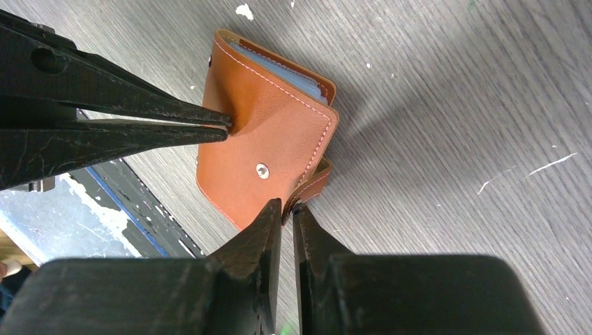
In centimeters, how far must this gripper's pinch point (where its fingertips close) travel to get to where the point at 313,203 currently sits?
4.6

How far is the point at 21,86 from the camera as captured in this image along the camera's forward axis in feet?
0.30

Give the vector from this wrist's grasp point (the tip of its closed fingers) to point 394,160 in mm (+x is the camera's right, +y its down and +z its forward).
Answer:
(55, -23, 4)

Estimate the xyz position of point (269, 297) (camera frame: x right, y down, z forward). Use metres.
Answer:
(-0.007, 0.039, 0.092)

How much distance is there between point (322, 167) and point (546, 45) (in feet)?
0.34

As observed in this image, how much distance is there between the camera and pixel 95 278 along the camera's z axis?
0.03m

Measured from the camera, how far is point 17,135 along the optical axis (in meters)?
0.09

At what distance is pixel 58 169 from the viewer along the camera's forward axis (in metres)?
0.10

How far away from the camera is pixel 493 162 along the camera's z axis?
0.13 meters

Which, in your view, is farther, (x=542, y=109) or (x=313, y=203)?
(x=313, y=203)

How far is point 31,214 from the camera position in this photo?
471mm

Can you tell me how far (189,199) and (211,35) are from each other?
0.14m

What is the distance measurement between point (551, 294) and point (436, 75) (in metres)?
0.13

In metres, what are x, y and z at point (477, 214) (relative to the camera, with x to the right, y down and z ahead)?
(0.091, 0.021, 0.147)

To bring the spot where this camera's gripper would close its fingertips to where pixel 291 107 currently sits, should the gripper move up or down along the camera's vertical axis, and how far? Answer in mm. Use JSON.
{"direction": "up", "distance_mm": 47}

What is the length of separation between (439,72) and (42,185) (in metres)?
0.19

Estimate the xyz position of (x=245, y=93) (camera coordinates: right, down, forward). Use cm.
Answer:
(-2.3, -3.8, 14.7)

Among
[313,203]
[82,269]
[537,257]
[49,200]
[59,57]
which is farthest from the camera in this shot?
[49,200]

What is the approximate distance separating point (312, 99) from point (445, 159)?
0.226 feet

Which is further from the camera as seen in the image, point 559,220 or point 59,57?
point 559,220

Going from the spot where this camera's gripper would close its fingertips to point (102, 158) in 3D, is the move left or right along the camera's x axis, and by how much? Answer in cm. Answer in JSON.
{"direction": "left", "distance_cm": 7.0}

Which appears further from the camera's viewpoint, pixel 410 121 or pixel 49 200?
pixel 49 200

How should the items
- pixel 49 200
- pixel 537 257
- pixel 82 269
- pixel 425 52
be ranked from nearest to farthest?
pixel 82 269 < pixel 425 52 < pixel 537 257 < pixel 49 200

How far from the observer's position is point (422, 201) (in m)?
0.16

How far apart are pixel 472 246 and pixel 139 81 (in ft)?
0.59

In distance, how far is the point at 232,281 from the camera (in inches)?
1.72

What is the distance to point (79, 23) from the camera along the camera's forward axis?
0.21 m
